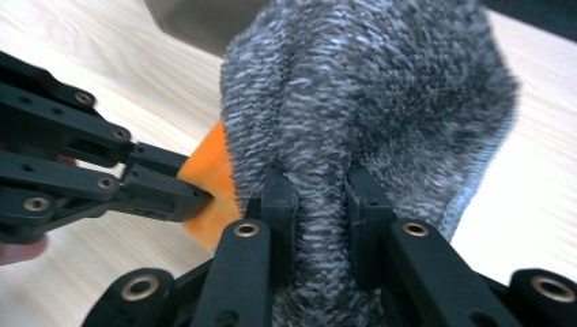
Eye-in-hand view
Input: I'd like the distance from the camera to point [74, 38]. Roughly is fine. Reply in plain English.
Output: The camera is separated from point [74, 38] by 31 centimetres.
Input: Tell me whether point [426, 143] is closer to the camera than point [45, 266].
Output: yes
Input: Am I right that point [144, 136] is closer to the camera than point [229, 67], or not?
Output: no
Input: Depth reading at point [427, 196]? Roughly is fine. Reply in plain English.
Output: From the lens, point [427, 196] is about 10 centimetres away.
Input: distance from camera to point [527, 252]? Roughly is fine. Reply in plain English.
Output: The camera sees point [527, 252] at a depth of 22 centimetres.
